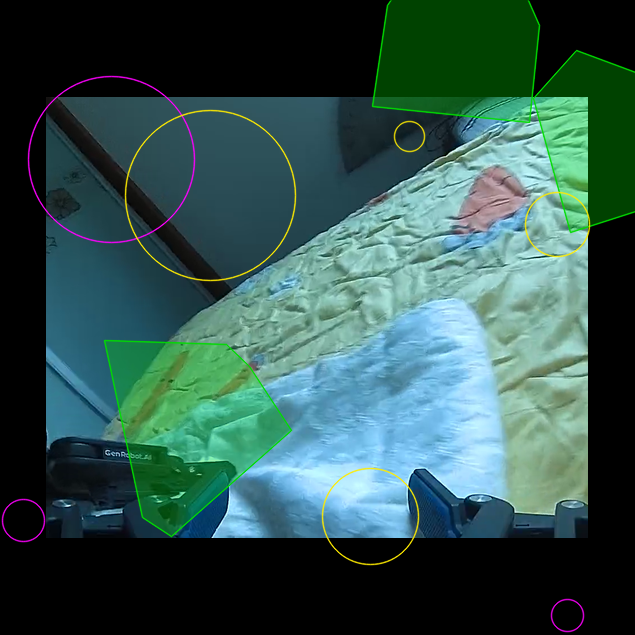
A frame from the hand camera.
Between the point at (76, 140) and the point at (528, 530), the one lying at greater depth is the point at (76, 140).
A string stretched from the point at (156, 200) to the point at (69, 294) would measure 62 centimeters.
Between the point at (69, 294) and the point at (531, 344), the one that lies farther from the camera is the point at (69, 294).
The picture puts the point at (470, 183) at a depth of 50 centimeters.
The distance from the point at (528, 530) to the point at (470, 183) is 51 centimeters.
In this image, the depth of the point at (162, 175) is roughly 158 centimeters.
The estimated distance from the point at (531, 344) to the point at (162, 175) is 166 centimeters.
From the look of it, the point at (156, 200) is 164 centimeters from the camera.
